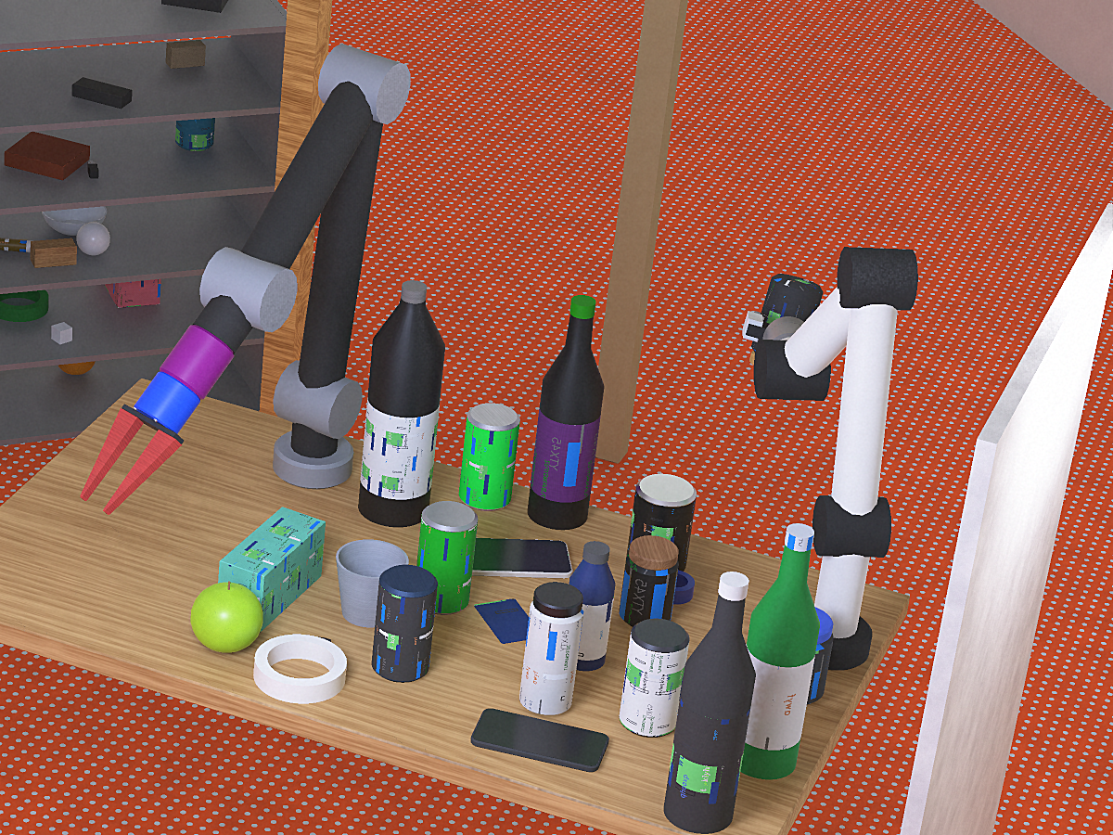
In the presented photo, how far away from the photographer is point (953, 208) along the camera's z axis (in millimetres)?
6738

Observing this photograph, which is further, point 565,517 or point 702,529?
point 702,529

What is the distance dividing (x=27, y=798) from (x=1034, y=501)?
5.742 ft

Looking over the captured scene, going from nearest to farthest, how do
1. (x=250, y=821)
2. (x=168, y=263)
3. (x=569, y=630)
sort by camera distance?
(x=569, y=630)
(x=250, y=821)
(x=168, y=263)

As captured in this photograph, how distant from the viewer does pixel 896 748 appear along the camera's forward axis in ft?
16.323

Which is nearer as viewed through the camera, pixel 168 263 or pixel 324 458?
pixel 324 458

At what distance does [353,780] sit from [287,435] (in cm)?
87.5

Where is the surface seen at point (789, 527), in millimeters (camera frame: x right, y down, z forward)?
(251, 118, 3455)

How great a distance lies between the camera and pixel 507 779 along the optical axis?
351.5 centimetres

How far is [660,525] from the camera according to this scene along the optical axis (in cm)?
386.5

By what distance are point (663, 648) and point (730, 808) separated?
0.199 m

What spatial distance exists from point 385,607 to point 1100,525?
2333 mm

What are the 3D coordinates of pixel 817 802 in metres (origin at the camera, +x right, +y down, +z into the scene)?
(0.392, 0.578, 4.829)

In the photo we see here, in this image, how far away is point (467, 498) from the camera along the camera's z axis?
4000 millimetres

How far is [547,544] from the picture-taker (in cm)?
393.5

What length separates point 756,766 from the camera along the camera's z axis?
355.8cm

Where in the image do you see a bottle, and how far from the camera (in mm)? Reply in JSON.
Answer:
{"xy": [782, 662], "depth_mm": 3489}

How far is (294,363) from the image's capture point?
3.993 metres
